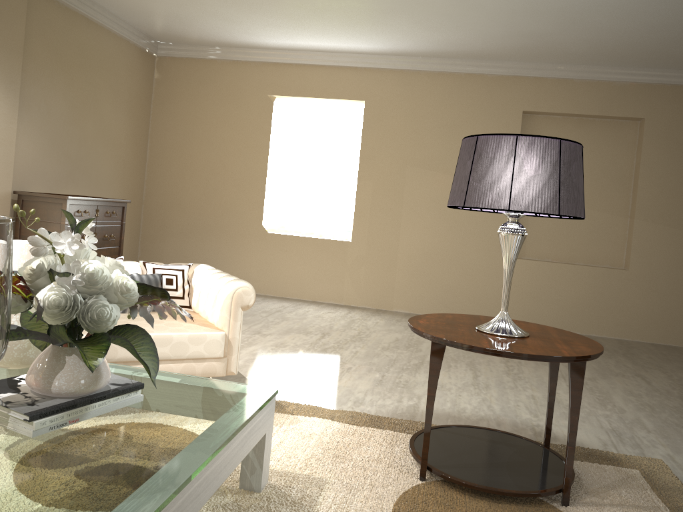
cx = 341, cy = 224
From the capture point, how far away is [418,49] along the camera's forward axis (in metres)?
5.22

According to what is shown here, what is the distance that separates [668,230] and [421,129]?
2.32 m

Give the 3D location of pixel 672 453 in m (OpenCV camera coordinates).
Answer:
(1.40, 0.97, 2.50)

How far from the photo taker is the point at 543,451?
2225 millimetres

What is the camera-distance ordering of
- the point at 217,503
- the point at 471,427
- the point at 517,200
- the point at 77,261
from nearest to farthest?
the point at 77,261, the point at 217,503, the point at 517,200, the point at 471,427

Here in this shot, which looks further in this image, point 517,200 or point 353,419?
point 353,419

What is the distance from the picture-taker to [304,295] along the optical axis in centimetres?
569

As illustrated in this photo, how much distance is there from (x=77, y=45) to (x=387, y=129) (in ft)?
8.95

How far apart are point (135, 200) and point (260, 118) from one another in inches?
58.3

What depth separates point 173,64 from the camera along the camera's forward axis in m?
5.92

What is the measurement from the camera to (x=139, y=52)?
18.5ft

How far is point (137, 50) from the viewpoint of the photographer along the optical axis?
5606mm

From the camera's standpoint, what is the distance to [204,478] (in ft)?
4.31

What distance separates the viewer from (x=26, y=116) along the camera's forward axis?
4246 millimetres

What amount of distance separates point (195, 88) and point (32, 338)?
4.77 m

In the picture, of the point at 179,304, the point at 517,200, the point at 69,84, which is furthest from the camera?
the point at 69,84

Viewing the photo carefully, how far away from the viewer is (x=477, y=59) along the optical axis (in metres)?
5.35

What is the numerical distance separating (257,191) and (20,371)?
3.69 metres

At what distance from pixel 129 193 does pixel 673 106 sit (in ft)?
16.4

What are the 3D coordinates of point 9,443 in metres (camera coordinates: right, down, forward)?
(-3.73, 2.45, 6.62)

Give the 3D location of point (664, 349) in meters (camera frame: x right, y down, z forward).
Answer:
(2.67, 1.04, 4.88)

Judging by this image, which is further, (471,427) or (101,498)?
(101,498)
